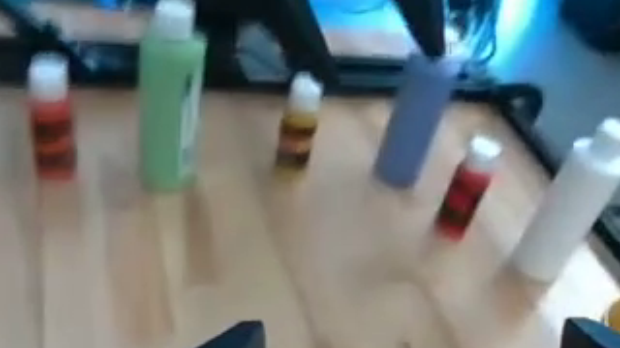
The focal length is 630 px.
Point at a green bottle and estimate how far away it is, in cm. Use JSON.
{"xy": [171, 47], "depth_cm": 48.1}
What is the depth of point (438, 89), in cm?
58.4
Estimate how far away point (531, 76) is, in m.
2.994
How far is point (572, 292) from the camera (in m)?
0.601
